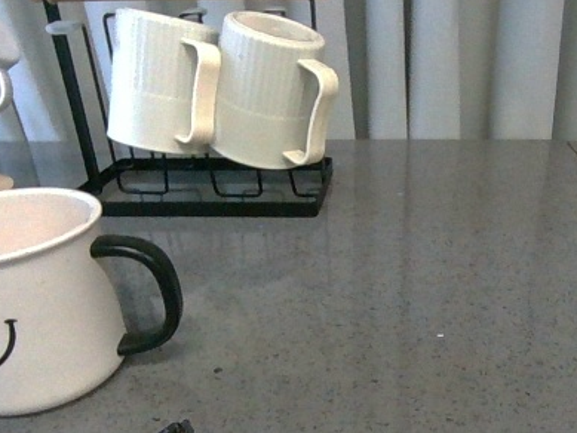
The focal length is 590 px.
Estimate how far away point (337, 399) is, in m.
0.295
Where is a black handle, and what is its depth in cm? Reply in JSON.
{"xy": [110, 245], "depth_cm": 28.0}
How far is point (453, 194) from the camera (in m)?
0.552
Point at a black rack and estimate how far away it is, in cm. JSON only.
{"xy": [143, 183], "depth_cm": 58.9}
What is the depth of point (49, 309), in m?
0.263
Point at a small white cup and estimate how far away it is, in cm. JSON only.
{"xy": [166, 60], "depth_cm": 43.2}
